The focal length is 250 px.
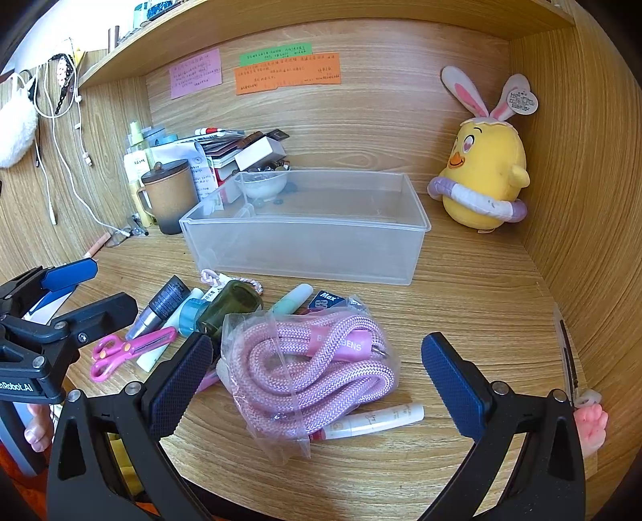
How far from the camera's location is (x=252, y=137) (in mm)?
388

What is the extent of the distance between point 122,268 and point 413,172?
21.48 inches

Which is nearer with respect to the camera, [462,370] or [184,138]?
[462,370]

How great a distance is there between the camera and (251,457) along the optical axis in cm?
12.8

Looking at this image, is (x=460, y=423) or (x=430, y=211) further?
(x=430, y=211)

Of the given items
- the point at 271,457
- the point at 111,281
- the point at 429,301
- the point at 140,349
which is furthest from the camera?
the point at 111,281

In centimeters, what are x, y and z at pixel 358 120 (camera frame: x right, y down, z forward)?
(7.6, -26.4, 38.9)

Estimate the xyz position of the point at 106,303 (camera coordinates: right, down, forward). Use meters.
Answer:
(-0.107, 0.019, 0.092)

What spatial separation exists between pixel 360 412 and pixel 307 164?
43.8 cm

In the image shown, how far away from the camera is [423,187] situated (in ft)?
1.43

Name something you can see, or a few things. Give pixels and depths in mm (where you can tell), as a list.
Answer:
- dark green spray bottle [229,307]: 194 mm
- white lip balm tube [373,421]: 134 mm
- yellow plush chick [482,176]: 257 mm
- clear plastic bin [305,237]
- bagged pink rope [317,373]

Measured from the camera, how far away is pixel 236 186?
0.36 m

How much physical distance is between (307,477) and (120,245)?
0.50m

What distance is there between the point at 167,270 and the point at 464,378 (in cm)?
35.2

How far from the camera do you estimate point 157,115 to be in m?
0.44

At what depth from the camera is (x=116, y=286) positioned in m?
0.28

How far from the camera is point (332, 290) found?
255mm

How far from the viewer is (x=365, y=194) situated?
351 millimetres
